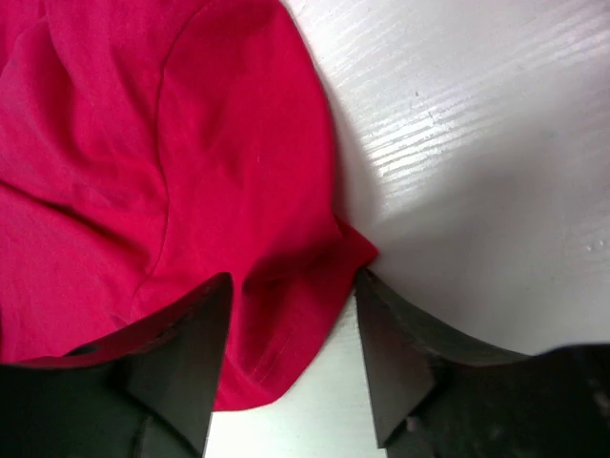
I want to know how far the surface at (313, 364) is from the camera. Maybe 17.8 cm.
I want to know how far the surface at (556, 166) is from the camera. Maybe 10.6 cm.
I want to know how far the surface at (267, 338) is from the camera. Maybe 16.9 cm.
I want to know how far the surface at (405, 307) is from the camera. Maybe 10.4 cm.
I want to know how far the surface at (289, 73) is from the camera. Maybe 14.3 cm.
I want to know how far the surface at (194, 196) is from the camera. Maybe 18.1 cm.
